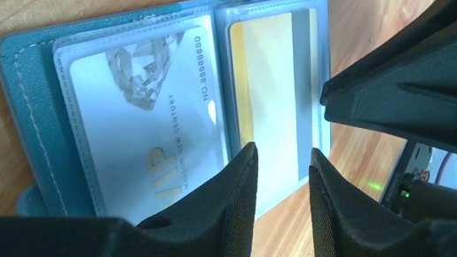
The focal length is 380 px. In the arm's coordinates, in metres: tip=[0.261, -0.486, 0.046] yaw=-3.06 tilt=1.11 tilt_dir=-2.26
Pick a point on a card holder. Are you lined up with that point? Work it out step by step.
Card holder: pixel (91, 122)
Where the gripper would land, going straight down: (237, 141)
Gap right in the picture ≈ -0.061 m
Gap up in the picture ≈ 0.019 m
Picture right, in the arm's axes = (cos(yaw), sin(yaw)) = (cos(-3.06), sin(-3.06)) = (-0.997, -0.082)
Picture up, in the arm's axes = (-sin(yaw), cos(yaw)) = (0.082, -0.997)
Move = gap right × picture right + gap up × picture up = -0.061 × (-0.997, -0.082) + 0.019 × (0.082, -0.997) = (0.062, -0.014) m
Goal = tip + move = (0.261, -0.486) + (0.062, -0.014) = (0.323, -0.500) m
Distance to move = √(0.062² + (-0.014)²) = 0.064 m
Lined up (within 0.02 m)? 0.064 ≥ 0.02, so no
